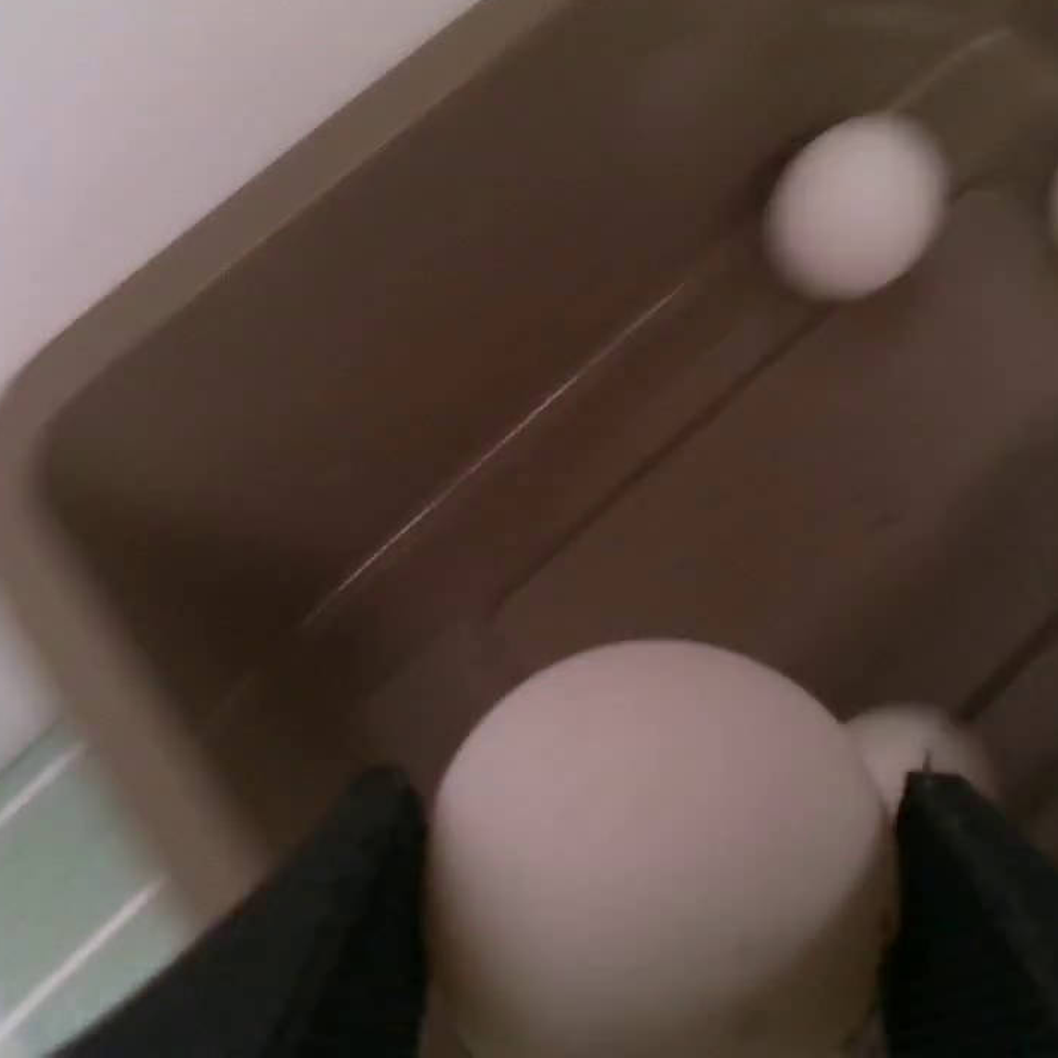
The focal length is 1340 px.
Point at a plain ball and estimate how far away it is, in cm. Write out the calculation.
Pixel: (853, 221)
Edge pixels: (779, 273), (935, 143)
Size in pixels = √((935 − 779)² + (273 − 143)²) = 203 px
Real size ≈ 5.4 cm
Depth = focal length × real size ÷ size in pixels = 1340 × 5.4 ÷ 203 = 35.6 cm
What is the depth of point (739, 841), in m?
0.10
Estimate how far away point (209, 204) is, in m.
0.27
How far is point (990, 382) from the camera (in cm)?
32.6
